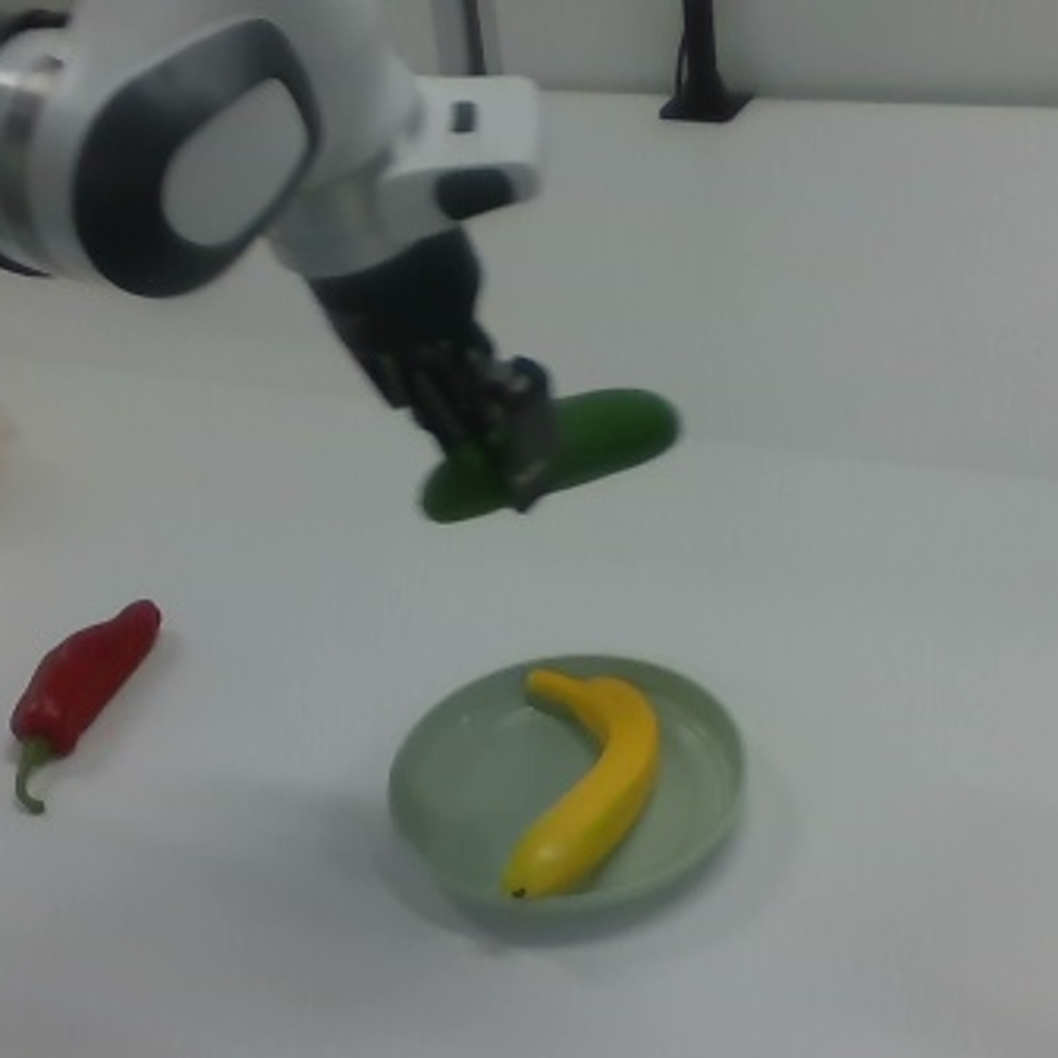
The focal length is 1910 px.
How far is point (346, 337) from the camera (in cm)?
84.5
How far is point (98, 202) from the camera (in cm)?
68.0
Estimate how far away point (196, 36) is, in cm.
69.3
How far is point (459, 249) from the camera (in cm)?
82.9
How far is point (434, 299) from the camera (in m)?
0.826
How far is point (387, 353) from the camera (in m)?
0.840
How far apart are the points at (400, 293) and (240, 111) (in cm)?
14.7
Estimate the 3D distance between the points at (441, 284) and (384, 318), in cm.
2.9
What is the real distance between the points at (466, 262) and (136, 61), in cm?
20.1
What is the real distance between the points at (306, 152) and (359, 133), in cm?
4.6
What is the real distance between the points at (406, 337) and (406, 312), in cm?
1.4
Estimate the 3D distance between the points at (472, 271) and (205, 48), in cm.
18.9
